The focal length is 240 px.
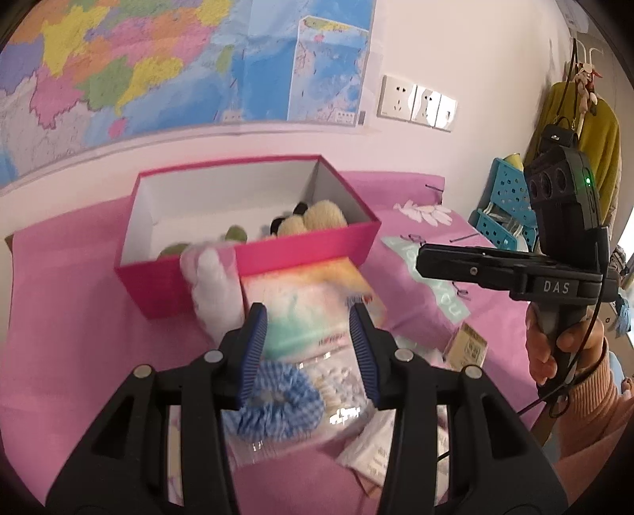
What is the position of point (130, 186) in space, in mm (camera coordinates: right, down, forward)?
(-287, -102, 312)

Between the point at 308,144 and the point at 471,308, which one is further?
the point at 308,144

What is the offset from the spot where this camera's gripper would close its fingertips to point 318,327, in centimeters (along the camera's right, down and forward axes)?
(1.0, 3.2, 6.9)

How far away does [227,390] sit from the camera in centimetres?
6.7

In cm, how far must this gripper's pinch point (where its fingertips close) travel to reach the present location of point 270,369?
7.4

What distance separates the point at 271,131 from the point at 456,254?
33.5 centimetres

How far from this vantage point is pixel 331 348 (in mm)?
217

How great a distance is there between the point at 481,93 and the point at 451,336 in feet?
2.076

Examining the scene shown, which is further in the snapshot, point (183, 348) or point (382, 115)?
point (382, 115)

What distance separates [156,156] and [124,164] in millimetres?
57

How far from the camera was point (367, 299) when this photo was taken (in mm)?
227

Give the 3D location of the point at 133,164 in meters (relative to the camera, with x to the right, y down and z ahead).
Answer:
(-0.272, -0.133, 0.293)

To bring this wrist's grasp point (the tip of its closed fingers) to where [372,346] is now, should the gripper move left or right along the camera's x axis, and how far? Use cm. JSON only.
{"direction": "right", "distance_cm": 2.4}

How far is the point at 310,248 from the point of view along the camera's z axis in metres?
0.245

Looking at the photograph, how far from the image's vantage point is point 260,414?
15.7 cm

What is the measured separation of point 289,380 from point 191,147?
0.343m

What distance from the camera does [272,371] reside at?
0.550 feet

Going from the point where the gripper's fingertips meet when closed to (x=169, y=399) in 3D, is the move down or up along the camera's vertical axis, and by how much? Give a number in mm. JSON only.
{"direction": "down", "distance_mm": 17}

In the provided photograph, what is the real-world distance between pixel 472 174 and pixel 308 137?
58.3 centimetres

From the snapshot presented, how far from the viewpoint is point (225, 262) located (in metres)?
0.173

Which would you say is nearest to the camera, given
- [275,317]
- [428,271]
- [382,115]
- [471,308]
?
[428,271]

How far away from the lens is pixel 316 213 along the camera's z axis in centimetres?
28.3

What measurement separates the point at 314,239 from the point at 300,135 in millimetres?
233

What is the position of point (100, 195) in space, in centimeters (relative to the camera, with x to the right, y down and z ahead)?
(-34.6, -9.0, 29.1)

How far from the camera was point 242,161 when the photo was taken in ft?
1.068

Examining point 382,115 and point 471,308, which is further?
point 382,115

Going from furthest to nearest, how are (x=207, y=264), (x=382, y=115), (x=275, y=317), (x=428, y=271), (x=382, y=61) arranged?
(x=382, y=115)
(x=382, y=61)
(x=275, y=317)
(x=207, y=264)
(x=428, y=271)
